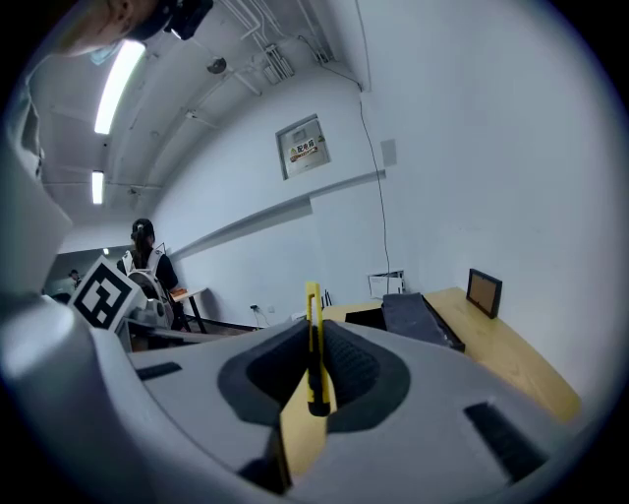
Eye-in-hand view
1. Is the box at pixel (414, 320) or is the surface at (346, 307) the farther one from the camera?
The surface at (346, 307).
2. Is the surface at (205, 309) or is the surface at (355, 211) the farther one from the camera?
The surface at (205, 309).
3. Is the surface at (189, 287) or is the surface at (342, 317) the farther one from the camera?
The surface at (189, 287).
